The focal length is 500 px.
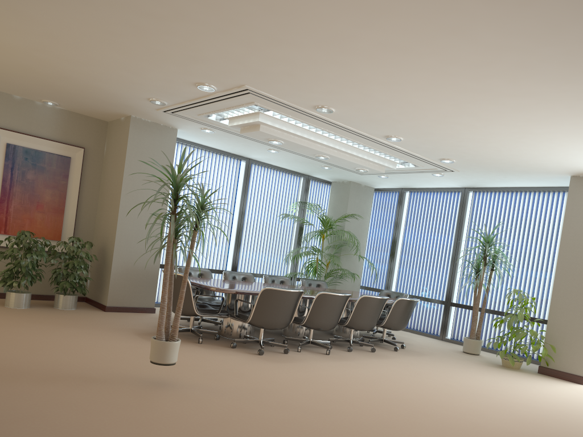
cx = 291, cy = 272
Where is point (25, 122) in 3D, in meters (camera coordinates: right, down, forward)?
(-4.01, -2.25, 7.56)

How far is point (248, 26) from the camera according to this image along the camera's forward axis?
4016mm

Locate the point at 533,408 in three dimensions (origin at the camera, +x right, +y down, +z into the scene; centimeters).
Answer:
(260, 147, 540)

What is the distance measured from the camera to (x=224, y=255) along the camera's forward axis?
32.8 ft

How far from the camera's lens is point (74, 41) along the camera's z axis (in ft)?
16.0

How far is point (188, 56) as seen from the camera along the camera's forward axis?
4862mm

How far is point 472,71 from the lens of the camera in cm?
428

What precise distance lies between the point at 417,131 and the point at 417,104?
3.46 ft

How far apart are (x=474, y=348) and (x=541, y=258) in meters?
1.96

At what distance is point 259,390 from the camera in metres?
4.64

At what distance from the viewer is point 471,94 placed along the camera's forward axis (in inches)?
190

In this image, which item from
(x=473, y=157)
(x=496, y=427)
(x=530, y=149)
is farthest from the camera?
(x=473, y=157)

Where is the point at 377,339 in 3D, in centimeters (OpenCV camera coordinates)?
(138, 109, 807)

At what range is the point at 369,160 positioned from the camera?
805 centimetres

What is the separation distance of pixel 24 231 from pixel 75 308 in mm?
1322

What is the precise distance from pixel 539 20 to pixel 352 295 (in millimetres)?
5330

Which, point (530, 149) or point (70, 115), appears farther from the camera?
point (70, 115)

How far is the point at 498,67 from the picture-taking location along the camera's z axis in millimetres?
4134

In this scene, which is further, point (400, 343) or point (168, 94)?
point (400, 343)

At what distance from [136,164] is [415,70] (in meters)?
4.86

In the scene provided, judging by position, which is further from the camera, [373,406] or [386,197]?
[386,197]

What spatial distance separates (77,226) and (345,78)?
5378 mm

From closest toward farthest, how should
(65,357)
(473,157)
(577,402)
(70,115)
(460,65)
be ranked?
(460,65) < (65,357) < (577,402) < (473,157) < (70,115)
